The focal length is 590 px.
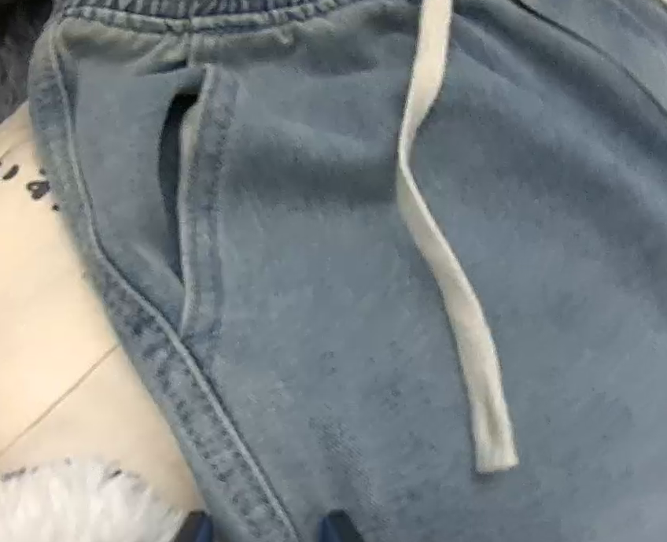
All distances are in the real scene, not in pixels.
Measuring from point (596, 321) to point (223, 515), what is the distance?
13.9 cm

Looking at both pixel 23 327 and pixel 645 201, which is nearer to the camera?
pixel 23 327

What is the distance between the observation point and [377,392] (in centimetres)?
16.7

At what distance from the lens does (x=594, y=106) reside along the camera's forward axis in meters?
0.228

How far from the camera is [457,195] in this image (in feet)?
0.642

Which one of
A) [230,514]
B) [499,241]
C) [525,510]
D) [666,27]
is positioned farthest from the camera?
[666,27]

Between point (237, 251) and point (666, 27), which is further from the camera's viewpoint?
point (666, 27)

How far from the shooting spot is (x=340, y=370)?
166 millimetres

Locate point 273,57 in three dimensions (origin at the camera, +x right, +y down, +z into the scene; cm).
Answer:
(-2.0, -7.9, 20.3)

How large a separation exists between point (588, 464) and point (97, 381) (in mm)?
157

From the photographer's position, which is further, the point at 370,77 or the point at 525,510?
the point at 370,77

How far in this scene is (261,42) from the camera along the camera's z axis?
0.667ft

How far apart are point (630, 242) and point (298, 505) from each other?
15.4 cm

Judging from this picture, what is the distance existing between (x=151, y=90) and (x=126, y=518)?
0.431ft

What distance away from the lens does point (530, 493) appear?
6.52 inches

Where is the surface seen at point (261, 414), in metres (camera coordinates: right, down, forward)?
(-0.019, 0.038, 0.152)

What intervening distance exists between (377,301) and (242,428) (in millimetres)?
57

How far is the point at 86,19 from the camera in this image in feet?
0.603

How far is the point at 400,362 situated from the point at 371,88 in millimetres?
98

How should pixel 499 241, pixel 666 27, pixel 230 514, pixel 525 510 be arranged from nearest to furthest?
pixel 230 514
pixel 525 510
pixel 499 241
pixel 666 27

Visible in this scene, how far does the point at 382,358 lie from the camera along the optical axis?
171 mm

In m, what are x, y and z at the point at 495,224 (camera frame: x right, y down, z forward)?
(0.055, -0.017, 0.195)

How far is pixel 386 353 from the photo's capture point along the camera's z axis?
17.2cm
